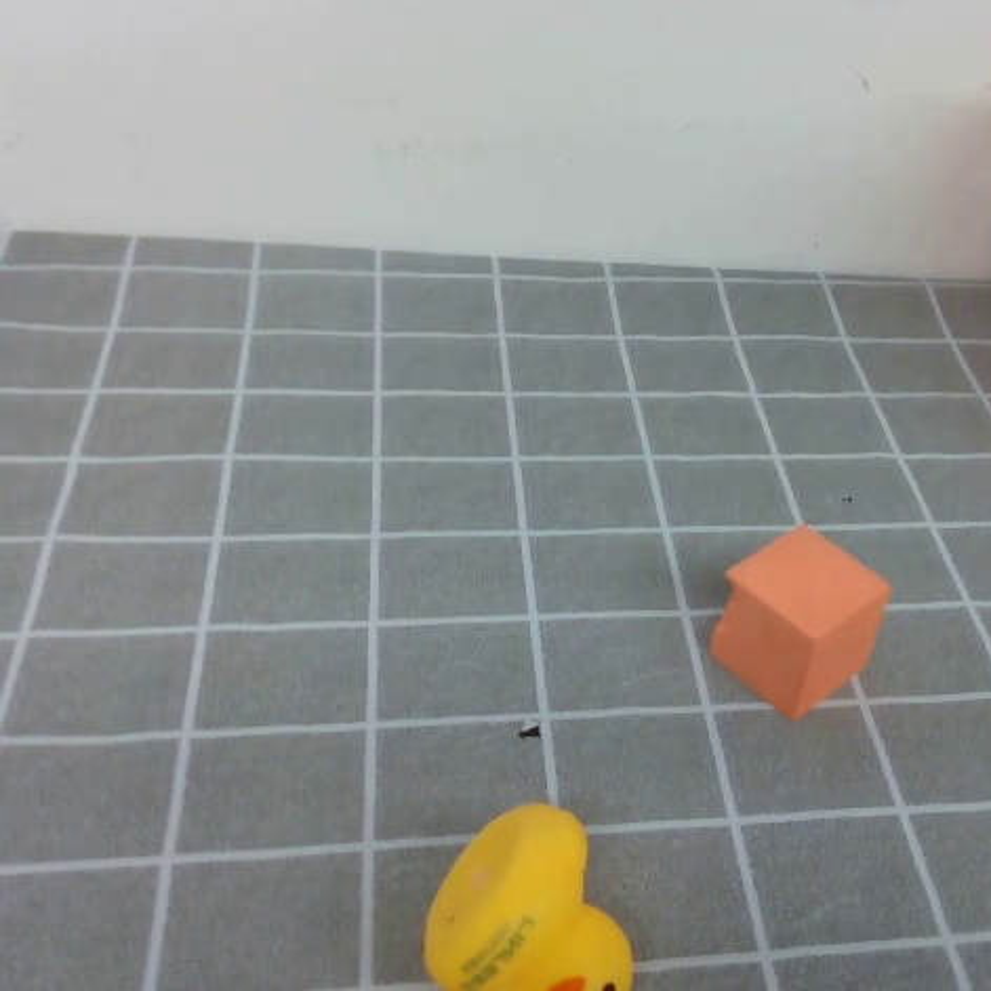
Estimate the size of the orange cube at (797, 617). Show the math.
Actual size ≈ 5.3 cm
Edges: (745, 682), (848, 554)
Size in the image = √((848 − 745)² + (682 − 554)²) = 164 px
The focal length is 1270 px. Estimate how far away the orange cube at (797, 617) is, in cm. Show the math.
Distance = focal length × actual size / size in the image = 1270 × 5.3 / 164 = 41.0 cm
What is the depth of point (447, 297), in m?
0.573
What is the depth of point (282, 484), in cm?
46.5
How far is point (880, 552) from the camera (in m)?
0.476
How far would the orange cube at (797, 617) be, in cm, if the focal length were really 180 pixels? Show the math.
Distance = focal length × actual size / size in the image = 180 × 5.3 / 164 = 5.8 cm
